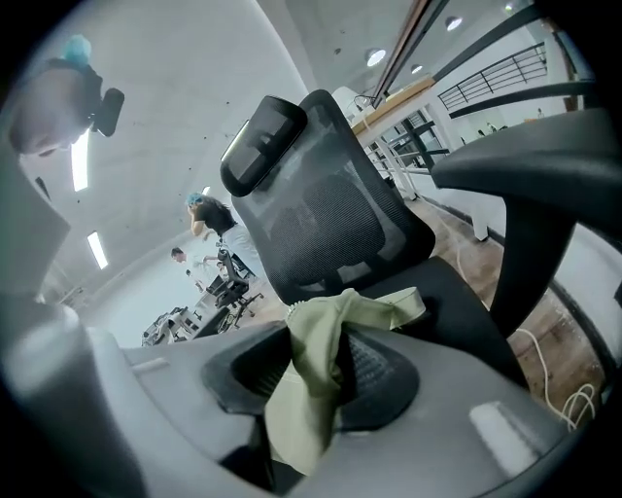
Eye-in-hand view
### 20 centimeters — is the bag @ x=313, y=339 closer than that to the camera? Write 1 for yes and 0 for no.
1

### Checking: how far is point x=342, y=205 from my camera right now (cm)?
Around 33.4 centimeters.

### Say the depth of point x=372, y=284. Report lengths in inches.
Around 14.1 inches.

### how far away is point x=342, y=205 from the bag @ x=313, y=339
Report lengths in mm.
Around 302 millimeters.

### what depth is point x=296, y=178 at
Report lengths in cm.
Around 38.9 centimeters.

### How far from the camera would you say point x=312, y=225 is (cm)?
Around 38.5 centimeters.

